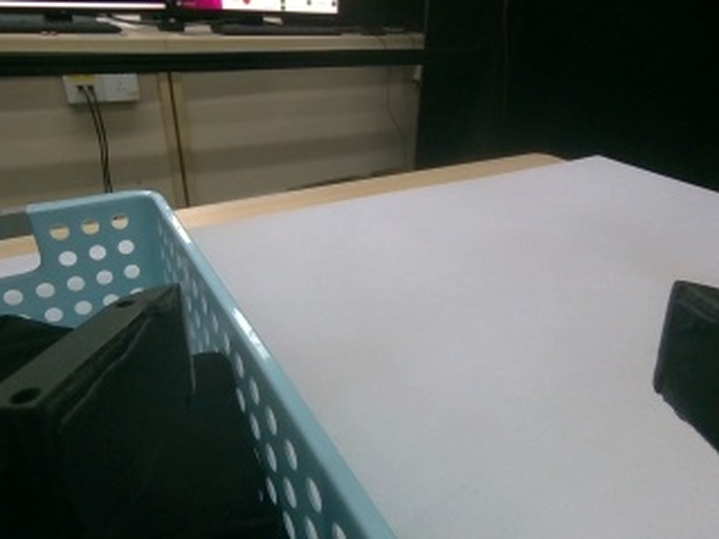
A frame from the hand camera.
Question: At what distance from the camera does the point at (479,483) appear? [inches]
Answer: 8.6 inches.

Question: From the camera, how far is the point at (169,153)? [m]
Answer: 1.429 metres.

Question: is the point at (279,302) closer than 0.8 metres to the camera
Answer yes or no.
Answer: Yes.

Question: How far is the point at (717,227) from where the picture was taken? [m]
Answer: 0.480 metres.

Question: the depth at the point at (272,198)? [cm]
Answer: 56.3 centimetres.

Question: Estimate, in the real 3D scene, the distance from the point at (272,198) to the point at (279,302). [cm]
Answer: 25.0 centimetres.

